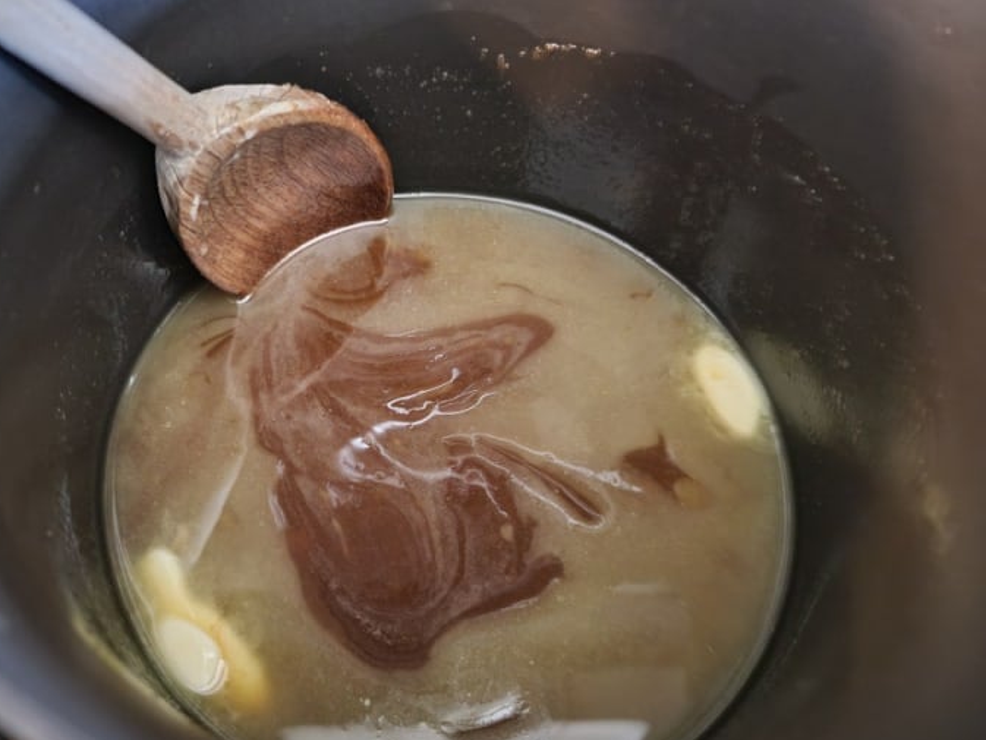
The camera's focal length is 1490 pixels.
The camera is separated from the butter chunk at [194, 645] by 0.347 metres.
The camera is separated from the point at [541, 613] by 0.351 metres.
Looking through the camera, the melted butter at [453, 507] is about 0.364 metres away.
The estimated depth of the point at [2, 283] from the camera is 0.313 metres.
